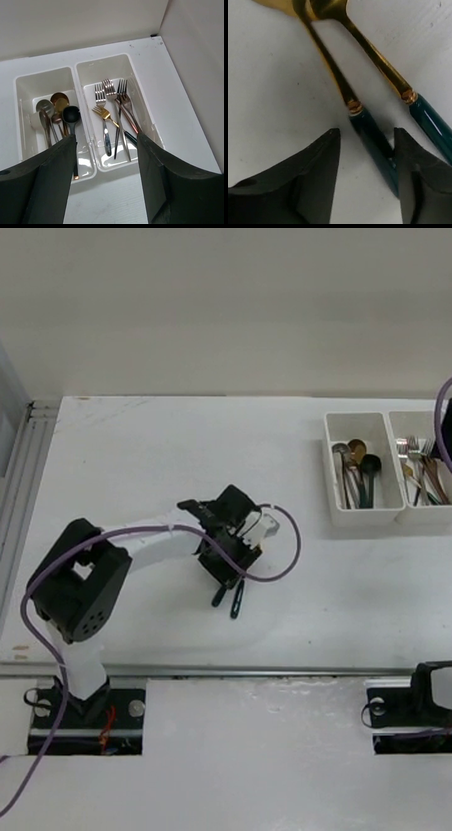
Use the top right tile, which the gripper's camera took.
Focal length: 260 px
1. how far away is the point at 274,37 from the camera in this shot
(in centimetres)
12.1 centimetres
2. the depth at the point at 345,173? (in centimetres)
16.9 centimetres
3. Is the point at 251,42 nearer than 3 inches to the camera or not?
no
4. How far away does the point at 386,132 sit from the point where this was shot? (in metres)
0.150 metres
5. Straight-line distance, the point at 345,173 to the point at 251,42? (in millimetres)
96 millimetres
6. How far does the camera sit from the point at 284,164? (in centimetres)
9.6 centimetres
